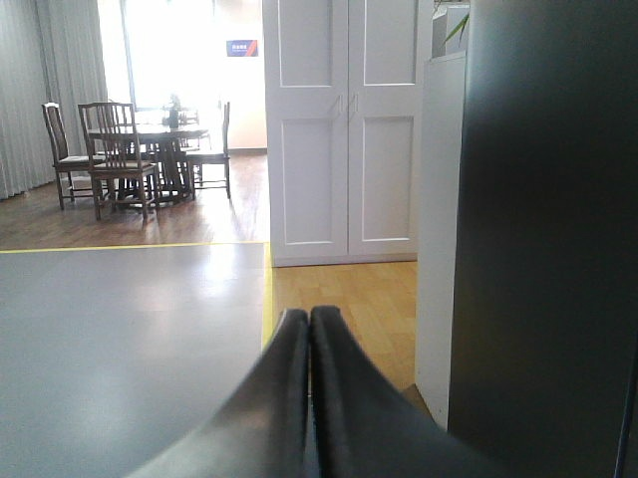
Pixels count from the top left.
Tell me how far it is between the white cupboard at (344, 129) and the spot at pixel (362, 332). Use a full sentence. Taking depth into account, the white cupboard at (344, 129) and the spot at pixel (362, 332) are 1.08 m apart.
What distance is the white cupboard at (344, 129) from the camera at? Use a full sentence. The white cupboard at (344, 129) sits 2.53 m from the camera.
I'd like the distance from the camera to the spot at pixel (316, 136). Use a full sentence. Relative to the camera, the spot at pixel (316, 136) sits at a depth of 2.53 m.
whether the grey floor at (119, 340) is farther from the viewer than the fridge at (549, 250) yes
